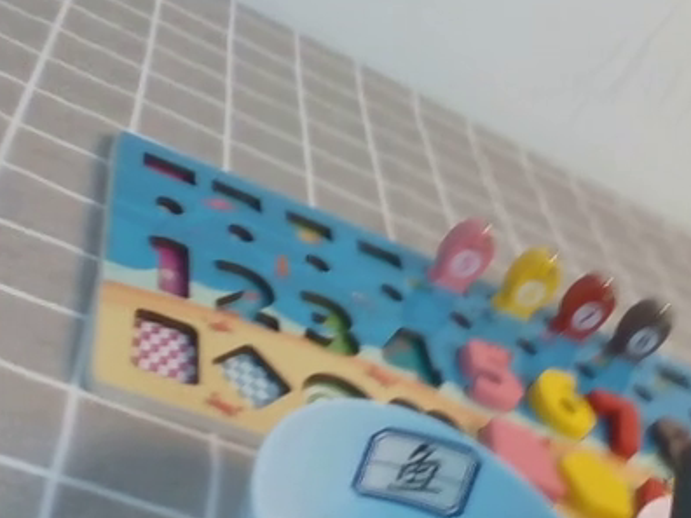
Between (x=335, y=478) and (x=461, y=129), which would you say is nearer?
(x=335, y=478)

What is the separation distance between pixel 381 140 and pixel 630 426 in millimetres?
253

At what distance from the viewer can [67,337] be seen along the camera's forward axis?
1.158ft

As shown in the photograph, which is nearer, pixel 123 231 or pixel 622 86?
pixel 123 231

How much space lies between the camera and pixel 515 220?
26.24 inches

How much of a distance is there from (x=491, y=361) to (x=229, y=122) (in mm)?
197

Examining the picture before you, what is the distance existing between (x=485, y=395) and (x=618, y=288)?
0.843ft

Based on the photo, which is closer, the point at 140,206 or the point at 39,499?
the point at 39,499

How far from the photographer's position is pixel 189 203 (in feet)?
1.515

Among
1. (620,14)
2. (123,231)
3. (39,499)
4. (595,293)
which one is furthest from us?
(620,14)

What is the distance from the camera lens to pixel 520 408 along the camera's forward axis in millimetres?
461

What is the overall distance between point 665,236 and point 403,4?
10.66 inches

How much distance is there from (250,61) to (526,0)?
21.6 centimetres

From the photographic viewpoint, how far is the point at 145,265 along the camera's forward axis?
40.3 cm

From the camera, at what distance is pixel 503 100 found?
787 mm

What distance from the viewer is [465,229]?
0.510m

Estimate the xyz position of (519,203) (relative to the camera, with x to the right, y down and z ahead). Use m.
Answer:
(0.115, -0.037, 0.699)

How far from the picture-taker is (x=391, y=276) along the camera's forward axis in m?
0.502

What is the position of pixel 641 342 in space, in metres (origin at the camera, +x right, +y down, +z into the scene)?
(0.156, 0.044, 0.555)

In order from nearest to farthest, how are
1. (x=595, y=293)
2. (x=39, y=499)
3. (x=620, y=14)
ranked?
(x=39, y=499) < (x=595, y=293) < (x=620, y=14)

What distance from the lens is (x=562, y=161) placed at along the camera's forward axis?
2.666ft

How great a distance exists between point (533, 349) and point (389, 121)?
234 mm

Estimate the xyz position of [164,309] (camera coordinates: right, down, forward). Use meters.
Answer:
(-0.065, 0.018, 0.385)
